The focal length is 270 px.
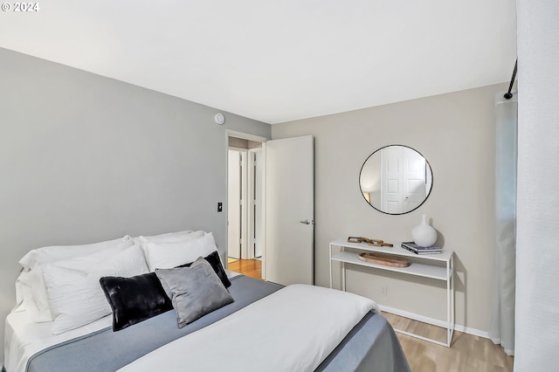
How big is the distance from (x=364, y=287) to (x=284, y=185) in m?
1.68

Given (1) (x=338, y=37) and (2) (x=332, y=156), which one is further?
(2) (x=332, y=156)

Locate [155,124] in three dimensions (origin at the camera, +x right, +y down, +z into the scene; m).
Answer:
(-1.26, -0.62, 2.77)

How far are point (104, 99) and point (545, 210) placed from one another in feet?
9.52

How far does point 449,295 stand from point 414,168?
1289mm

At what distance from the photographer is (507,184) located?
234cm

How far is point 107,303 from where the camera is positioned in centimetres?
179

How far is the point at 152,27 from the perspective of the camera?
1664mm

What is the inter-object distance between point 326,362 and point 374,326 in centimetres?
51

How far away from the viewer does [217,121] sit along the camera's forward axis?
11.0 feet

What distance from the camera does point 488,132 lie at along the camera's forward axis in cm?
261

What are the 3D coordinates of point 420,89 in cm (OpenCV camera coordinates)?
(140, -96, 271)

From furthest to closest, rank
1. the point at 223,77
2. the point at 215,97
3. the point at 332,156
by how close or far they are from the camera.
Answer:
the point at 332,156, the point at 215,97, the point at 223,77

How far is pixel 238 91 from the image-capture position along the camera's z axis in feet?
9.12

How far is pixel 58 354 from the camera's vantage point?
1.39 m

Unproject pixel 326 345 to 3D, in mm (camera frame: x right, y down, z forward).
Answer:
(242, 825, 1418)

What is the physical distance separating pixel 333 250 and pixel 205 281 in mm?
2042

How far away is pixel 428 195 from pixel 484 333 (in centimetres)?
140

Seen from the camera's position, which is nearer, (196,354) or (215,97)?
(196,354)

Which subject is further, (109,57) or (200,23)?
(109,57)

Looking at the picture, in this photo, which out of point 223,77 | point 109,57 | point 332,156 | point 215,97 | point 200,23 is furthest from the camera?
point 332,156

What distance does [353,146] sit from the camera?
3.43 m

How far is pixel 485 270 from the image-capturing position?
2.62m
